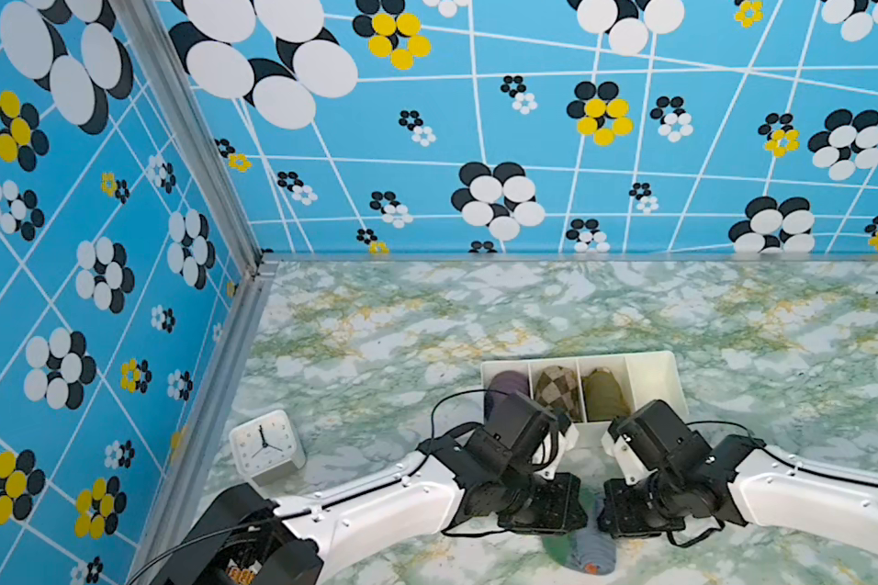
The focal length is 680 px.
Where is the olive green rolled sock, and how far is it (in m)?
(603, 399), 0.973 m
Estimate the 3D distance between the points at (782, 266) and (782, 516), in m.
0.705
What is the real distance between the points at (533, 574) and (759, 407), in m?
0.429
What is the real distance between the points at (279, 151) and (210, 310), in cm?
29.8
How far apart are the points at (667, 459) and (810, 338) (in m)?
0.531
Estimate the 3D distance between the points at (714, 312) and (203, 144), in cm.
86.7
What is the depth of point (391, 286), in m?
1.186
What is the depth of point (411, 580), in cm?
87.0
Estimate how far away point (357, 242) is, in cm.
124.6
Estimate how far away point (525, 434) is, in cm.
70.5
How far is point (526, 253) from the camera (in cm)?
125.8
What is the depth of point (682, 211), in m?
1.201
